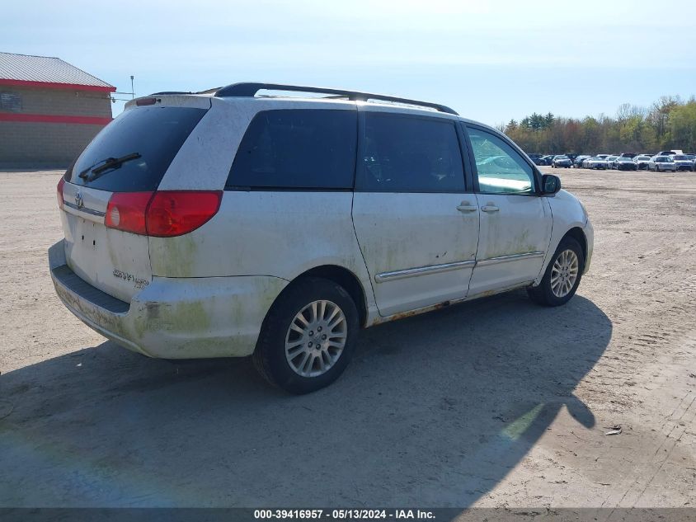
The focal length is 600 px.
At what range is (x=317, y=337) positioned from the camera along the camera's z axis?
13.4 ft

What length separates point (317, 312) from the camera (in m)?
4.04

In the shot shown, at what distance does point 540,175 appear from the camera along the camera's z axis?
5921mm

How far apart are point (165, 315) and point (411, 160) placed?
2.26 meters

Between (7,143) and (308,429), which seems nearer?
(308,429)

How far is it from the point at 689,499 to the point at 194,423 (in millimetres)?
2771

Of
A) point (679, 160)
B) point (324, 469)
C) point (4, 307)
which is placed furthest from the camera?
point (679, 160)

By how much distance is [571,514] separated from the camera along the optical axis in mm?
2923

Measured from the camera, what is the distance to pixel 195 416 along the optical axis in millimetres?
3760

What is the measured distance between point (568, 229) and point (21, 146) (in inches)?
1420

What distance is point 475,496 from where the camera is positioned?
3037mm

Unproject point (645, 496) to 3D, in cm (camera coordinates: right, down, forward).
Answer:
(154, 122, 309)

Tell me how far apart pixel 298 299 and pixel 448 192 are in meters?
1.72

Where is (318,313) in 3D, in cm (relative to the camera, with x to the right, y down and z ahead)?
(-20, 36, 405)

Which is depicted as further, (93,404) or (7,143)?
(7,143)

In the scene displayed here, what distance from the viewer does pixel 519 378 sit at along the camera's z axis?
176 inches

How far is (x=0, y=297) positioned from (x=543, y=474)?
5450 mm

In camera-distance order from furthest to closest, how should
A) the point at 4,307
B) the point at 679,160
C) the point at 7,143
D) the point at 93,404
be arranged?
the point at 679,160 > the point at 7,143 > the point at 4,307 > the point at 93,404

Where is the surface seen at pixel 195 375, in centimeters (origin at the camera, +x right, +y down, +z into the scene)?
(-111, 84, 436)

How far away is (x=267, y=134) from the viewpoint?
3.82 metres

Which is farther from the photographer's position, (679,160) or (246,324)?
(679,160)

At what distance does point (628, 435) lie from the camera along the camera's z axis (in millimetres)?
3677

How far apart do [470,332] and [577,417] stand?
167 cm
